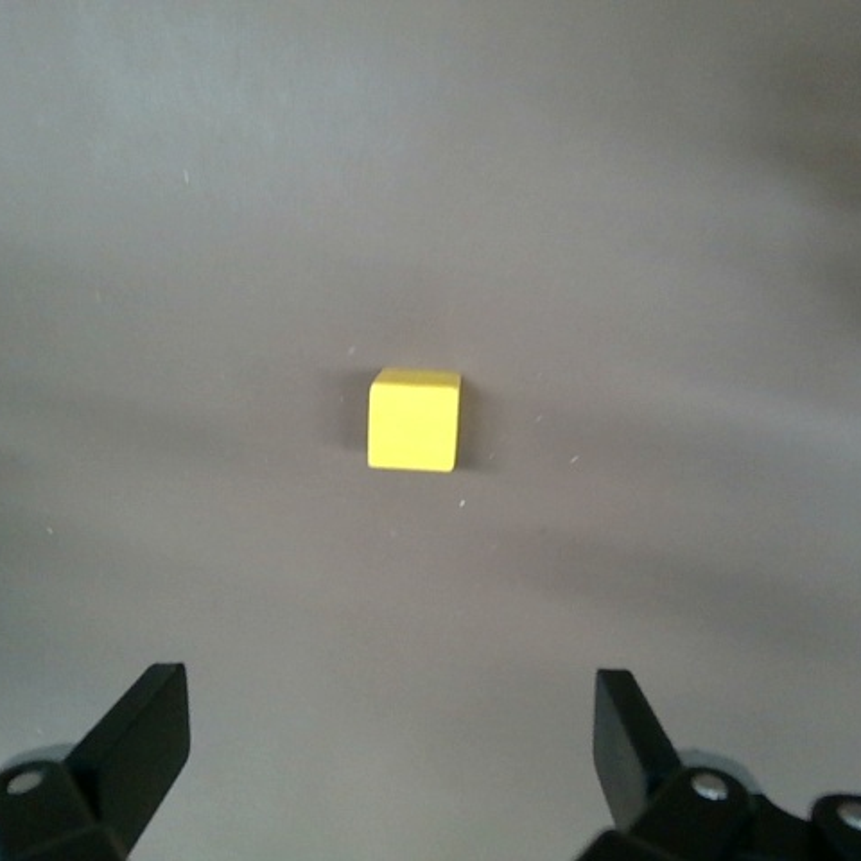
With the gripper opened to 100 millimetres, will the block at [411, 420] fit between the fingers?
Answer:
yep
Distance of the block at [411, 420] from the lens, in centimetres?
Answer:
roughly 39 centimetres
